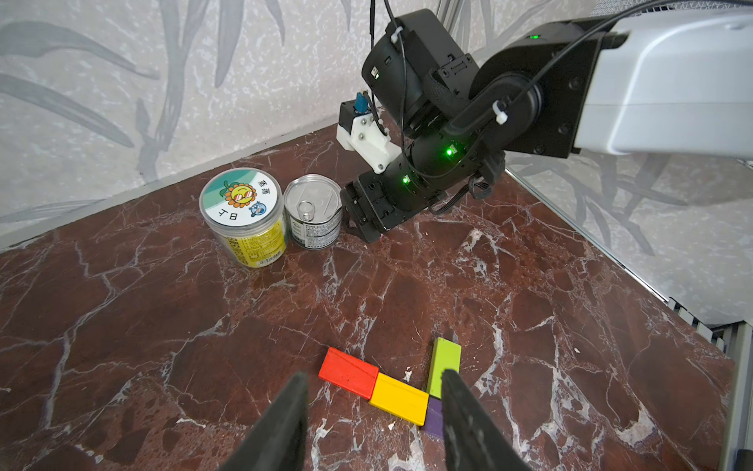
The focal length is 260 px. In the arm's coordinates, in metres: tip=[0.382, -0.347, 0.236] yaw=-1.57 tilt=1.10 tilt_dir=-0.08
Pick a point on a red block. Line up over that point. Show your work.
Red block: at (346, 371)
Where the gripper would land: (338, 419)
Gap right in the image ≈ 0.005 m
Gap up in the image ≈ 0.040 m
Image right, in the arm's axes = (cos(yaw), sin(yaw)) = (cos(-1.57), sin(-1.57)) = (0.001, -1.000)
Image up, in the arm's axes = (-sin(yaw), cos(yaw)) = (1.000, 0.001)
Move = gap right × image right + gap up × image up = 0.005 × (0.001, -1.000) + 0.040 × (1.000, 0.001) = (0.040, -0.005) m
New position = tip + move = (0.382, -0.347) + (0.040, -0.005) = (0.422, -0.352) m
Distance to move = √(0.040² + (-0.005)²) = 0.040 m
Lined up before moving (within 0.02 m)? 0.040 ≥ 0.02, so no
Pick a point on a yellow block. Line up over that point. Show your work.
Yellow block: at (395, 398)
Where the gripper would land: (338, 419)
Gap right in the image ≈ 0.059 m
Gap up in the image ≈ 0.018 m
Image right, in the arm's axes = (cos(yaw), sin(yaw)) = (cos(-1.57), sin(-1.57)) = (0.001, -1.000)
Image up, in the arm's axes = (-sin(yaw), cos(yaw)) = (1.000, 0.001)
Move = gap right × image right + gap up × image up = 0.059 × (0.001, -1.000) + 0.018 × (1.000, 0.001) = (0.018, -0.059) m
New position = tip + move = (0.382, -0.347) + (0.018, -0.059) = (0.400, -0.406) m
Distance to move = √(0.018² + (-0.059)²) = 0.062 m
Lined up before moving (within 0.02 m)? 0.062 ≥ 0.02, so no
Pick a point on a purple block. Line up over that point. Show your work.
Purple block: at (432, 426)
Where the gripper would land: (338, 419)
Gap right in the image ≈ 0.097 m
Gap up in the image ≈ -0.004 m
Image right, in the arm's axes = (cos(yaw), sin(yaw)) = (cos(-1.57), sin(-1.57)) = (0.001, -1.000)
Image up, in the arm's axes = (-sin(yaw), cos(yaw)) = (1.000, 0.001)
Move = gap right × image right + gap up × image up = 0.097 × (0.001, -1.000) + (-0.004) × (1.000, 0.001) = (-0.004, -0.097) m
New position = tip + move = (0.382, -0.347) + (-0.004, -0.097) = (0.378, -0.444) m
Distance to move = √((-0.004)² + (-0.097)²) = 0.097 m
Lined up before moving (within 0.02 m)? 0.097 ≥ 0.02, so no
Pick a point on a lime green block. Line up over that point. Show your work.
Lime green block: at (445, 357)
Where the gripper would land: (338, 419)
Gap right in the image ≈ 0.121 m
Gap up in the image ≈ 0.059 m
Image right, in the arm's axes = (cos(yaw), sin(yaw)) = (cos(-1.57), sin(-1.57)) = (0.001, -1.000)
Image up, in the arm's axes = (-sin(yaw), cos(yaw)) = (1.000, 0.001)
Move = gap right × image right + gap up × image up = 0.121 × (0.001, -1.000) + 0.059 × (1.000, 0.001) = (0.059, -0.121) m
New position = tip + move = (0.382, -0.347) + (0.059, -0.121) = (0.441, -0.468) m
Distance to move = √(0.059² + (-0.121)²) = 0.135 m
Lined up before moving (within 0.02 m)? 0.135 ≥ 0.02, so no
